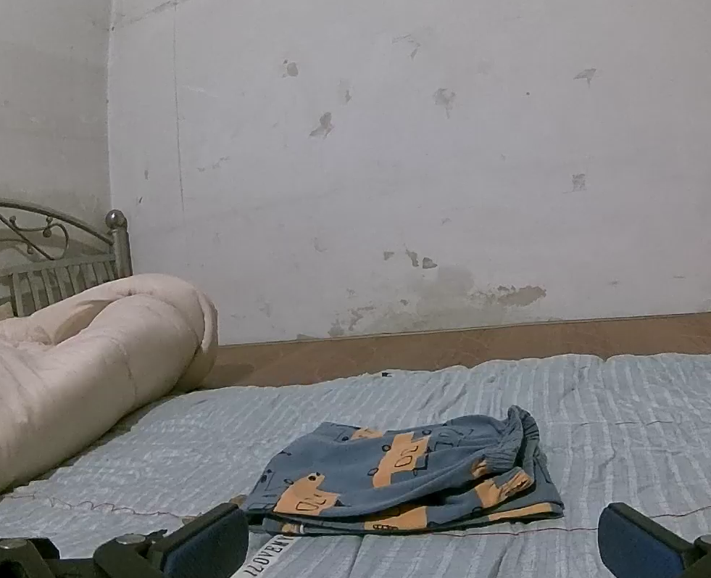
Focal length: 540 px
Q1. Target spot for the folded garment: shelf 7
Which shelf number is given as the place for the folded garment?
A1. The folded garment should go on shelf 7.

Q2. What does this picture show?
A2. A folded blue garment with an orange animal print lies on a bed with a pale blue striped cover, between two dark gripper fingers, with a rolled cream quilt to the left and a worn wall behind.

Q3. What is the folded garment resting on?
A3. The pale blue bed cover

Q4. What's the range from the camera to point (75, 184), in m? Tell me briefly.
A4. The depth of point (75, 184) is 1.87 m.

